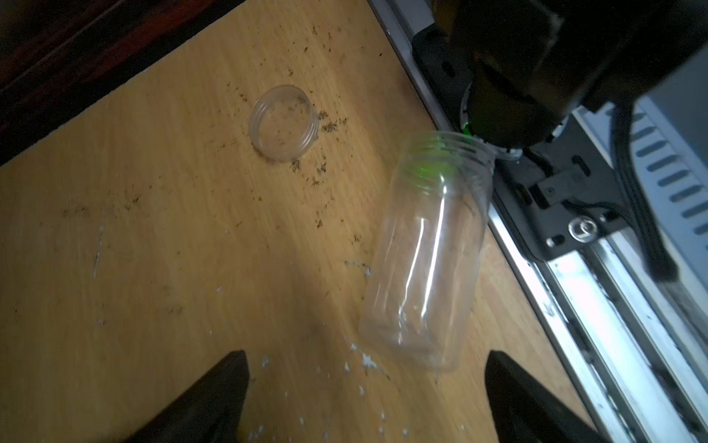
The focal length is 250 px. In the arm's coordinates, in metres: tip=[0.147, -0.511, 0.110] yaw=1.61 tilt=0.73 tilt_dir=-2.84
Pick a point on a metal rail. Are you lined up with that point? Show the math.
Metal rail: pixel (574, 291)
Going straight down, the gripper lands at: (392, 326)
Gap right in the image ≈ 0.121 m
Gap up in the image ≈ 0.024 m
Image right, in the arm's axes = (cos(yaw), sin(yaw)) = (cos(1.61), sin(1.61)) = (-0.039, 0.999)
Image up, in the arm's axes = (-sin(yaw), cos(yaw)) = (-0.999, -0.039)
Move = gap right × image right + gap up × image up = 0.121 × (-0.039, 0.999) + 0.024 × (-0.999, -0.039) = (-0.029, 0.120) m
Target = tip + move = (0.147, -0.511) + (-0.029, 0.120) = (0.118, -0.391) m
Distance to move = √((-0.029)² + 0.120²) = 0.123 m
Lined up (within 0.02 m)? 0.123 ≥ 0.02, so no
